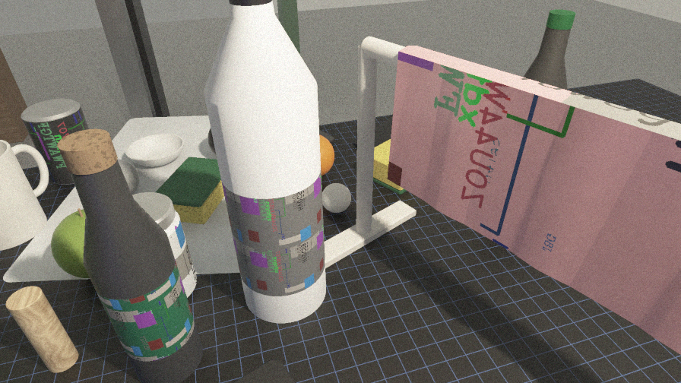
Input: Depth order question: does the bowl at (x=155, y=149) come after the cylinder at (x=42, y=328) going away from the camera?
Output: yes
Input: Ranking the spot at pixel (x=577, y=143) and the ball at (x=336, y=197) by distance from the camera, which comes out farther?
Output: the ball at (x=336, y=197)
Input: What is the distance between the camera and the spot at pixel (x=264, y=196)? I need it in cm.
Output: 35.0 cm
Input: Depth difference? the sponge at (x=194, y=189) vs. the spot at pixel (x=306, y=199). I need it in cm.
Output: 20.7 cm
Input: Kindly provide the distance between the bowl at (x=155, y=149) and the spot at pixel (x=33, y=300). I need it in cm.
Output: 40.8 cm
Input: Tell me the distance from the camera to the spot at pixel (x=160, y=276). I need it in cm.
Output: 32.7 cm
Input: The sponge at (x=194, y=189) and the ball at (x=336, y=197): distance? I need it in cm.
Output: 18.8 cm
